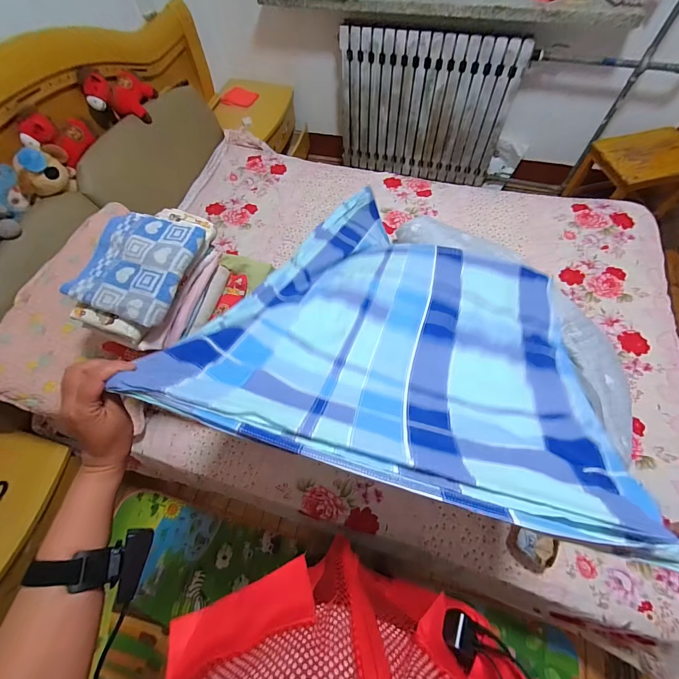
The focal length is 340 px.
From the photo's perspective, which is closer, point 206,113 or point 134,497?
point 134,497

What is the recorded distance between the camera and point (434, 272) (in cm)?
80.3

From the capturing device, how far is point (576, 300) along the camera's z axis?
119.8 cm

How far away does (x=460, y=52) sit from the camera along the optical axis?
1.480 metres

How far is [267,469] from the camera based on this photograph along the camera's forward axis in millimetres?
981

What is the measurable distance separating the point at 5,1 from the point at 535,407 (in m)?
1.864

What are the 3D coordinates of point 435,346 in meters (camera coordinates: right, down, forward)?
(0.192, 0.015, 0.675)

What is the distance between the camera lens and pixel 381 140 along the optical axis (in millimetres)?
1930

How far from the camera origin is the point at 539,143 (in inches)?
69.93

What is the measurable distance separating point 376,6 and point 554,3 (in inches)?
27.36

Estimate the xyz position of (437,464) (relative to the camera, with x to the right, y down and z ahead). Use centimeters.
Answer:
(11.6, 14.8, 39.8)

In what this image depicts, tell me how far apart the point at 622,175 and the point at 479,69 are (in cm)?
78.1

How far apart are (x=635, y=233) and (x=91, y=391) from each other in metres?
1.757

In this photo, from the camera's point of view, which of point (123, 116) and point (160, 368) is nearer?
point (160, 368)

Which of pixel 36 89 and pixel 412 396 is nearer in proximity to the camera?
pixel 412 396

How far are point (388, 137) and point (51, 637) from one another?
86.38 inches

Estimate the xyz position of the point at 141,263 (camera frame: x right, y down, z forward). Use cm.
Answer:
(-43.3, -16.7, 73.6)

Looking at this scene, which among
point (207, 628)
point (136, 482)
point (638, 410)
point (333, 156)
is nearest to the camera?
point (207, 628)

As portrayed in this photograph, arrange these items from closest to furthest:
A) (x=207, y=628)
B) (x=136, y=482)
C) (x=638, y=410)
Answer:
(x=207, y=628) < (x=638, y=410) < (x=136, y=482)

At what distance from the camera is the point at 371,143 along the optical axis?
1961 mm

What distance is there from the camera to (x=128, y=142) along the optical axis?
1.344 meters

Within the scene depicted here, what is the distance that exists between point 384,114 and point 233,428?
6.481 feet

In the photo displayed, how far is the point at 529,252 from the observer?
1307 mm
